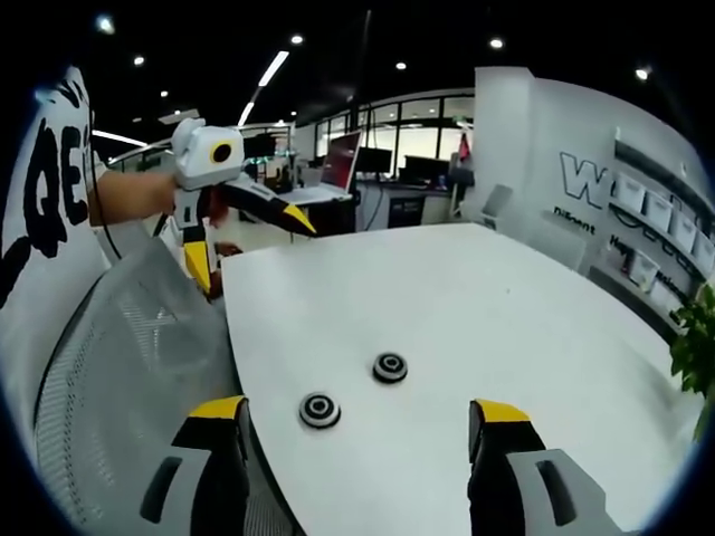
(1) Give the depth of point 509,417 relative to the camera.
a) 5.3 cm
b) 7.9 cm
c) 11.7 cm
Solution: b
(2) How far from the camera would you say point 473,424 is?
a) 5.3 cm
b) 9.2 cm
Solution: b
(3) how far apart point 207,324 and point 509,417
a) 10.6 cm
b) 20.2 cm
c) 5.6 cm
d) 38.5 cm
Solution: d
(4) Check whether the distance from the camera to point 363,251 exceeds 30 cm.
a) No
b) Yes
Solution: b
